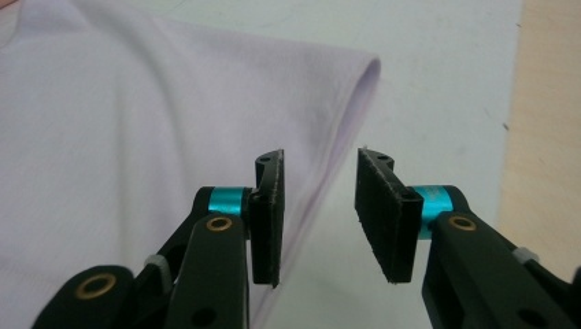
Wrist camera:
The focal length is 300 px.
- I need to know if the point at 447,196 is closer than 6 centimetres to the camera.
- nope
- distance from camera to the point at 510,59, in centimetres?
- 22.7 centimetres.
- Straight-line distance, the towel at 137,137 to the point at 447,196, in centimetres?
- Roughly 20.2 centimetres in a straight line.
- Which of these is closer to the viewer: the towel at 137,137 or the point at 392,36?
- The towel at 137,137 is closest.
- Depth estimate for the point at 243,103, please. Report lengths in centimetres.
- The depth is 22.2 centimetres.
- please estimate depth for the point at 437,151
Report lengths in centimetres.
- Roughly 18.2 centimetres.
